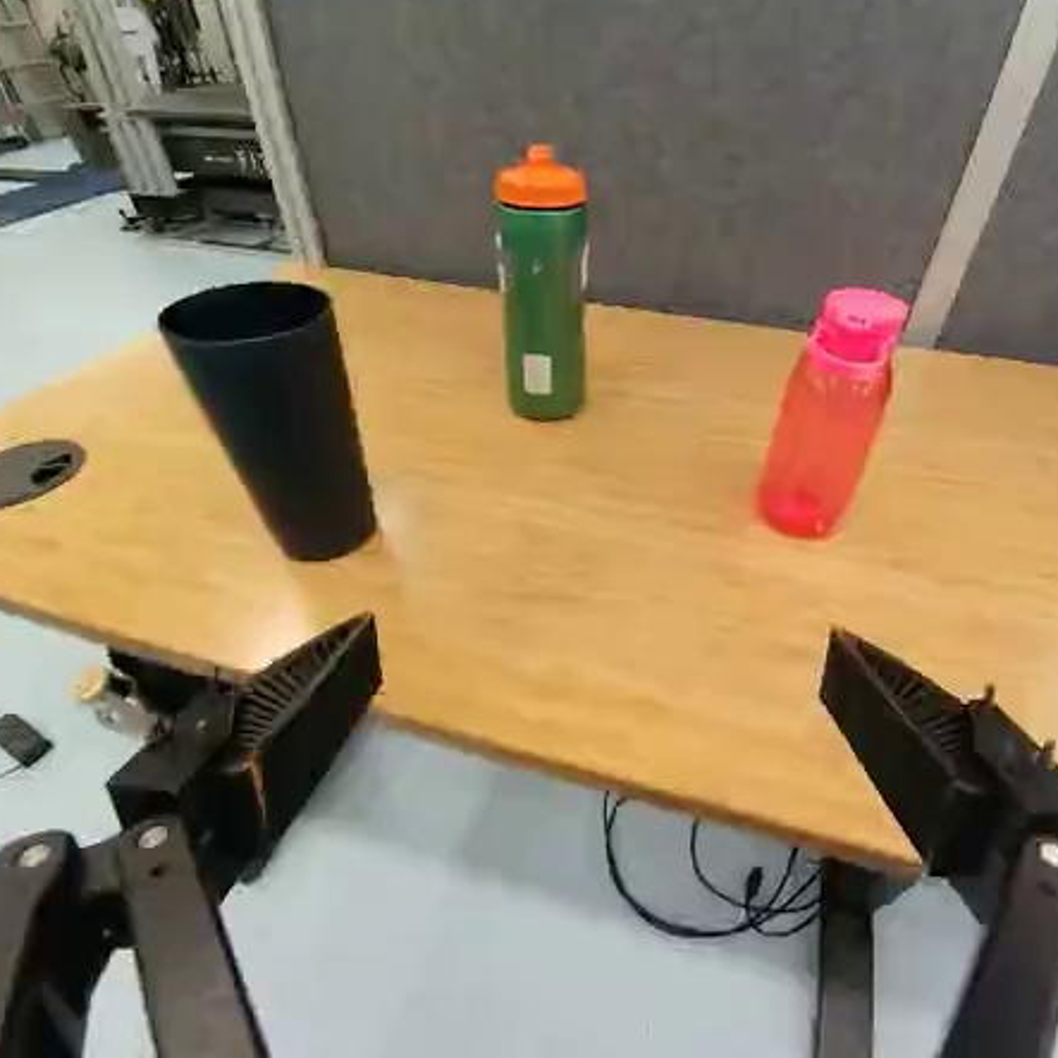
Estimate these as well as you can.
> Tell me how long the translucent pink bottle @ (822,440) is, end to end. Answer in inches. Reply in plain English.
It's 7 in long.
> The tapered black cup @ (297,440) width, in inches? Reply in plain English.
It measures about 3 in.
> Which spans more at its longest, the ribless green bottle @ (543,318) or the tapered black cup @ (297,440)? Reply in plain English.
That's the ribless green bottle.
> the ribless green bottle @ (543,318), width
Answer in inches. Reply in plain English.
The ribless green bottle @ (543,318): about 3 in.
> What's the minimum gripper opening that fits around the orange cap @ (543,180), in inches? Reply in plain English.
Maybe 3 in.
> Which sits closer to the camera, the tapered black cup @ (297,440) or the gray fabric partition @ (650,80), in this frame? Reply in plain English.
The tapered black cup, I think.
> How far back from the lens is the ribless green bottle @ (543,318), in inches? Reply in plain English.
It's 19 in away.
